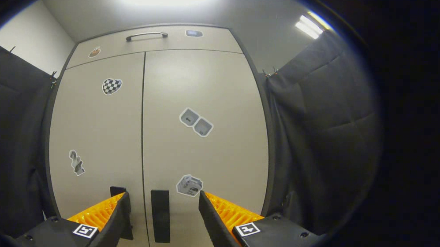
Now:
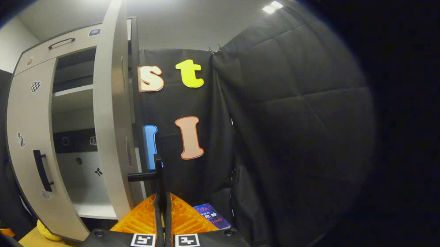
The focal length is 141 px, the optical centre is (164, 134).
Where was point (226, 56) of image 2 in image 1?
[284, 80]
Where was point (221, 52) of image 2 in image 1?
[278, 76]
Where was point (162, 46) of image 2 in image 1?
hidden
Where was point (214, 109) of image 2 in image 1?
[275, 135]
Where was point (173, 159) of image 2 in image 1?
hidden
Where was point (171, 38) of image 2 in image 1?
hidden
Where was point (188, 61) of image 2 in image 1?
hidden
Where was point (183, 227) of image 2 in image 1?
on the gripper
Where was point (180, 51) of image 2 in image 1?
hidden
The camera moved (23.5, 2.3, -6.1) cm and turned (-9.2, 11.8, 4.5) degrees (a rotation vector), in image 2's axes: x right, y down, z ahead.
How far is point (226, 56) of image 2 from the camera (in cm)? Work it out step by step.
Same point in image 1: (284, 80)
Lens distortion: too large to triangulate
Depth ≈ 80.9 cm
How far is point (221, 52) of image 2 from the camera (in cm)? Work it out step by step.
Same point in image 1: (278, 76)
Lens distortion: too large to triangulate
Depth ≈ 86.0 cm
